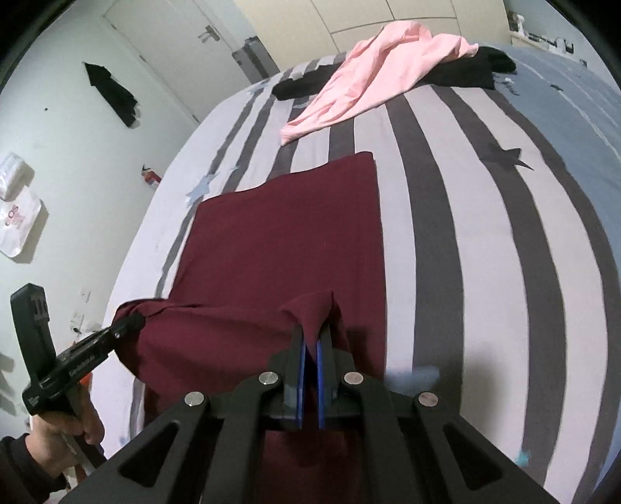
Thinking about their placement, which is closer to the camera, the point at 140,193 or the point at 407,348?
the point at 407,348

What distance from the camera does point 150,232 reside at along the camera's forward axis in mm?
493

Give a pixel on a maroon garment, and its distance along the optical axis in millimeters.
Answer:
(286, 240), 257 millimeters

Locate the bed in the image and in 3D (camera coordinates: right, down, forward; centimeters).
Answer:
(484, 240), at (15.6, -2.4, 17.3)

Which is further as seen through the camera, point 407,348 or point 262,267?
point 262,267

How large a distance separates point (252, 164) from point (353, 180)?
22.4 cm

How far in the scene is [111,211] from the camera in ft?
4.396

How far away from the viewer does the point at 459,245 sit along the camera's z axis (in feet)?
0.600

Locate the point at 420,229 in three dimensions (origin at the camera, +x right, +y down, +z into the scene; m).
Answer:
(0.103, -0.036, 0.207)

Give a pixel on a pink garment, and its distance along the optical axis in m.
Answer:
[373, 73], 0.344 m

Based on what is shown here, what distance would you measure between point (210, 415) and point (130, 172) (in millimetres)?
2203

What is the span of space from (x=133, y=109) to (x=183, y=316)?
2.340m

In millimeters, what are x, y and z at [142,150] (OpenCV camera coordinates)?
(-1479, -1025, 1538)

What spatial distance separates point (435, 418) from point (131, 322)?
266 millimetres

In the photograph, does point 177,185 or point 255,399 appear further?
point 177,185

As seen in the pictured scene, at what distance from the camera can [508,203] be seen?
174 mm

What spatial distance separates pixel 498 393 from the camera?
4.61 inches

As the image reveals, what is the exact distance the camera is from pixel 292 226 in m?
0.264

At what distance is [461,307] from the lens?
16.1cm

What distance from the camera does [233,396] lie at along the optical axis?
68 millimetres
